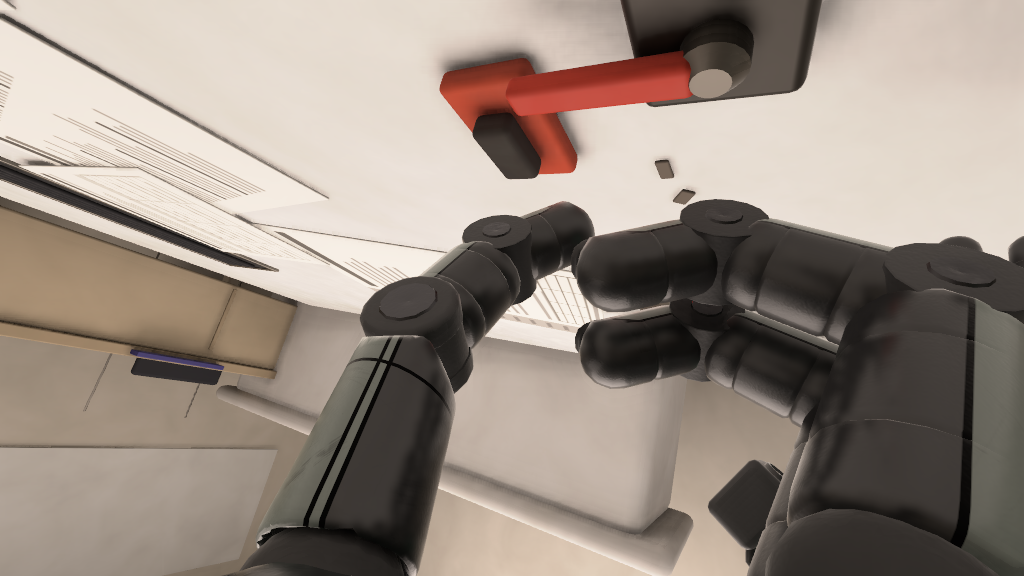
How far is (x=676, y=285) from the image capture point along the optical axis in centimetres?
8.0

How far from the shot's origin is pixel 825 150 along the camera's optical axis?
10.14 inches

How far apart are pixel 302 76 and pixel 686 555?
8.648 ft

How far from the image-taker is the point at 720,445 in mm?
2279

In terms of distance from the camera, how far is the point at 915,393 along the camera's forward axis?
0.046 m

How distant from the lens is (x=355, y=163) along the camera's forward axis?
1.414 feet

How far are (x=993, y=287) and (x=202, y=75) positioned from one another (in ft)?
1.506

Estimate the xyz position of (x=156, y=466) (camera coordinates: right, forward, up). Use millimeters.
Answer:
(-2096, 2510, -1052)

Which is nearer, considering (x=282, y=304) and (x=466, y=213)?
(x=466, y=213)

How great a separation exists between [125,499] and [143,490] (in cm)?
8.3

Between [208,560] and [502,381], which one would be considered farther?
[208,560]

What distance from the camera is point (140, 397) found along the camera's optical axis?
7.957 ft

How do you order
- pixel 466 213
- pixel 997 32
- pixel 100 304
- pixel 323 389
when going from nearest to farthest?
1. pixel 997 32
2. pixel 466 213
3. pixel 100 304
4. pixel 323 389

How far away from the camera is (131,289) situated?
63.49 inches

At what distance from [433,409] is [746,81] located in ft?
0.658

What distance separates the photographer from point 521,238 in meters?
0.106

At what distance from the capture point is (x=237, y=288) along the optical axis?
1948mm

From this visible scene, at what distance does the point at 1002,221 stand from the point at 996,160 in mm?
78

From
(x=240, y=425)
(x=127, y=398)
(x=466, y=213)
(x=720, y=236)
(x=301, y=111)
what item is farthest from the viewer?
(x=240, y=425)

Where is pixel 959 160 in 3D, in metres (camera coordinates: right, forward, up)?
(0.252, 0.240, 0.072)

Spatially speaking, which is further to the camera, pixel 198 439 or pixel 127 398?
pixel 198 439

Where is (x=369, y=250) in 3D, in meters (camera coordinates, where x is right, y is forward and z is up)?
(-0.248, 0.741, 0.065)

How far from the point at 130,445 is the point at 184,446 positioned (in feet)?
0.933
